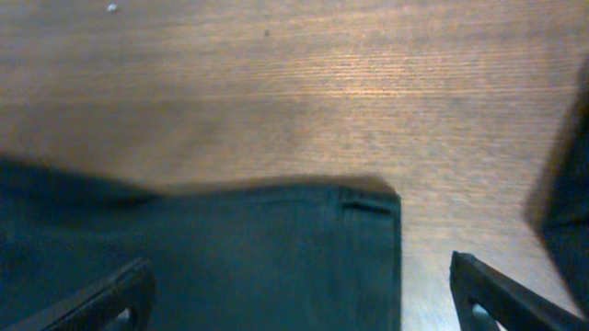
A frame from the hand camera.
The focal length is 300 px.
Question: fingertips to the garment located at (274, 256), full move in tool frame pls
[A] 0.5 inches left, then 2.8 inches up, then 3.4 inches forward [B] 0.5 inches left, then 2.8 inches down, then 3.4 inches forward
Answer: [B] 0.5 inches left, then 2.8 inches down, then 3.4 inches forward

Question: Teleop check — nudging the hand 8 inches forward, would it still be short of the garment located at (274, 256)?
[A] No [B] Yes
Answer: [A] No

